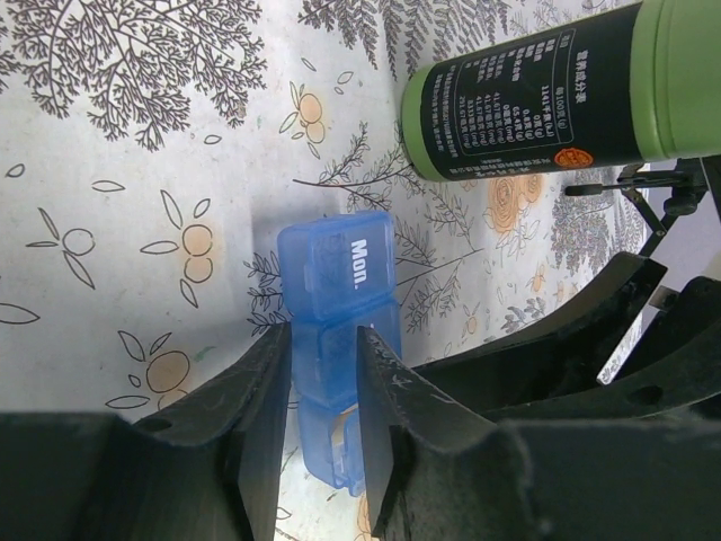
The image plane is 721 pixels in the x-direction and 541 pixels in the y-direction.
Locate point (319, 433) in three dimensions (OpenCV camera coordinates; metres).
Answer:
(-0.013, 0.051, 0.151)

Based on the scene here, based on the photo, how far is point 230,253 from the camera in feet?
0.462

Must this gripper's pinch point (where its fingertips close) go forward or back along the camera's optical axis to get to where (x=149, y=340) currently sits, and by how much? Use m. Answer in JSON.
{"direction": "back", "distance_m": 0.025}

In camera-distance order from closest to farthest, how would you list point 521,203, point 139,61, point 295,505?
point 139,61
point 295,505
point 521,203

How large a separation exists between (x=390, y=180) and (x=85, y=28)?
0.120 meters

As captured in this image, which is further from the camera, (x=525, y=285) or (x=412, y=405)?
(x=525, y=285)

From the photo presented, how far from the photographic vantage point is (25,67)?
0.098 meters

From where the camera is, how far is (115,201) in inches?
4.49

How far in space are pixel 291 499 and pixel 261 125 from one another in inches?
4.98

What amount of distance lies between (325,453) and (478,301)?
14.1cm

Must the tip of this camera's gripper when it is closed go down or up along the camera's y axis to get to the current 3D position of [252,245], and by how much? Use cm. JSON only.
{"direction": "up", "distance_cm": 2.8}

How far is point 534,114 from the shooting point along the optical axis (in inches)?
6.45

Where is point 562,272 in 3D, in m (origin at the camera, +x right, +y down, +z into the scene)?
(0.147, 0.001, 0.365)

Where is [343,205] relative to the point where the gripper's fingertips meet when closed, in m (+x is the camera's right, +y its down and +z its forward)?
(0.006, -0.044, 0.029)

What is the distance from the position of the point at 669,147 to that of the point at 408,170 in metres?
0.092

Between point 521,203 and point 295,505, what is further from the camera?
point 521,203

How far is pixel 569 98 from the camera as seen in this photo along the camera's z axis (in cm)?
15.6

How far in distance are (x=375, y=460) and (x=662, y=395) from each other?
8.8 centimetres

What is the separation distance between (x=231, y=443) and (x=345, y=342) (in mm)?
87

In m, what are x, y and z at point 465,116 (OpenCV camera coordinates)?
(0.038, -0.056, 0.179)

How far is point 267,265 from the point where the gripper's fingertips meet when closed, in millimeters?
28

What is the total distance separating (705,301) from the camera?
167 millimetres

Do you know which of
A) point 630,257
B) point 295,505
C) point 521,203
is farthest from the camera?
point 521,203

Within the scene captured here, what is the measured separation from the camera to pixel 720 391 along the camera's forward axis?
125mm

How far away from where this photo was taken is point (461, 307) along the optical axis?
251mm

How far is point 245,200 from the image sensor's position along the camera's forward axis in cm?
14.4
